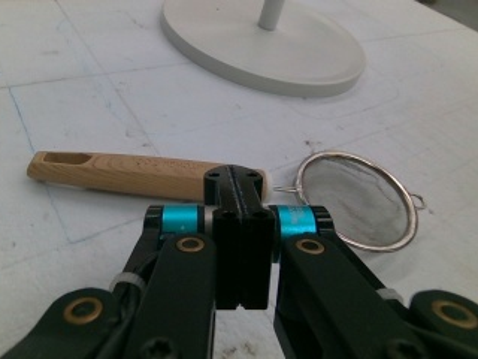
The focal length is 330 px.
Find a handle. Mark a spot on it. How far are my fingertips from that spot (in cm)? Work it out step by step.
Where the fingertips would meet: at (226, 201), depth: about 11.4 cm
Handle: at (124, 174), depth: about 16.2 cm
Forward = object depth - fingertip depth = 16.2 - 11.4 = 4.8 cm
Right of the fingertips: about -4.7 cm
Down from the fingertips: about -1.0 cm
Total distance = sqrt(forward^2 + right^2 + down^2) = sqrt(4.8^2 + (-4.7)^2 + (-1.0)^2) = 6.8 cm
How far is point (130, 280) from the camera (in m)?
0.07
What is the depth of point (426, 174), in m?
0.24
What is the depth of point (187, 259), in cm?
6.5
